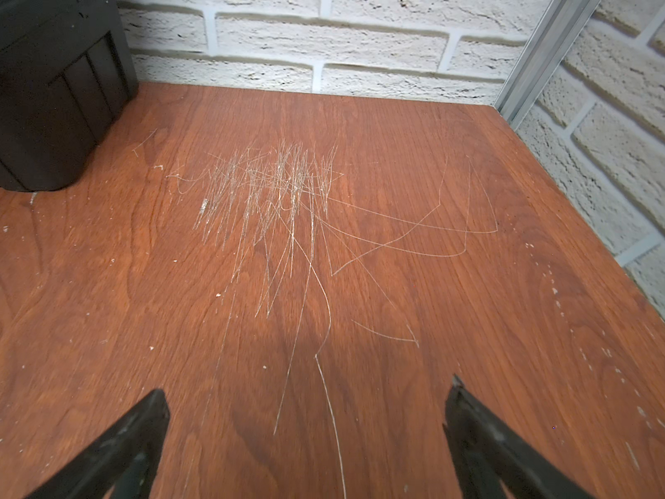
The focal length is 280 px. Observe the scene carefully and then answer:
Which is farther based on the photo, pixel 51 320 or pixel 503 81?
pixel 503 81

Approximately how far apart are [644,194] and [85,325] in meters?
0.455

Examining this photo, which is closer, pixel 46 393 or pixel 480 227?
pixel 46 393

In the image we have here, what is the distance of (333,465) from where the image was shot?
0.445 ft

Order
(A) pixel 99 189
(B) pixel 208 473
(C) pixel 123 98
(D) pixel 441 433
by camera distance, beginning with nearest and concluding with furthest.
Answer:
1. (B) pixel 208 473
2. (D) pixel 441 433
3. (A) pixel 99 189
4. (C) pixel 123 98

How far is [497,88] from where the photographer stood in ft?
1.336

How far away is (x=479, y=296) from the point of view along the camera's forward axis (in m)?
0.209

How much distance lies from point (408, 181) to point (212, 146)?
0.195 metres

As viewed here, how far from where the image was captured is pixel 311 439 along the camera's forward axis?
0.140 m

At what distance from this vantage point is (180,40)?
0.325m

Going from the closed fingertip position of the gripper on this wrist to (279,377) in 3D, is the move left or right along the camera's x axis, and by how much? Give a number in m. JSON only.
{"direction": "left", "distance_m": 0.024}

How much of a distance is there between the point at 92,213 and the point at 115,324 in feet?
0.325

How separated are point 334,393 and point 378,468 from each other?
0.120 feet

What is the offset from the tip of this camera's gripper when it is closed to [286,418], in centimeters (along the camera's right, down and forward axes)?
(-1.8, 3.1, 4.8)

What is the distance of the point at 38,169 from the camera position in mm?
196

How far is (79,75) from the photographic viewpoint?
8.41 inches

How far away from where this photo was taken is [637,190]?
0.280 m

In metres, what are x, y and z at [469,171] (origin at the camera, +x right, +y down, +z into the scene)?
(0.142, -0.076, 0.302)

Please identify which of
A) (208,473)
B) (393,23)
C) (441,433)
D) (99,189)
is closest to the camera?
(208,473)

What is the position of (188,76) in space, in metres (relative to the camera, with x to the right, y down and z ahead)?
(-0.192, -0.214, 0.356)

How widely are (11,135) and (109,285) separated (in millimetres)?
121

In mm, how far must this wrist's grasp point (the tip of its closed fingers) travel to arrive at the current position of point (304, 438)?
59

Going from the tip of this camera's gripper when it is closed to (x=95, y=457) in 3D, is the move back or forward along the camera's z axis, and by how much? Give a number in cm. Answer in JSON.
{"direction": "back", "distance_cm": 3.1}

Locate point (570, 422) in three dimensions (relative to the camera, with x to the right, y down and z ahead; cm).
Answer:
(13.2, 9.0, 16.7)

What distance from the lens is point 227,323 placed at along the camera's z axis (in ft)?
0.552

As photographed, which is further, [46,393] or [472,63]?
[472,63]

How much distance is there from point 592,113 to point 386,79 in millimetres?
229
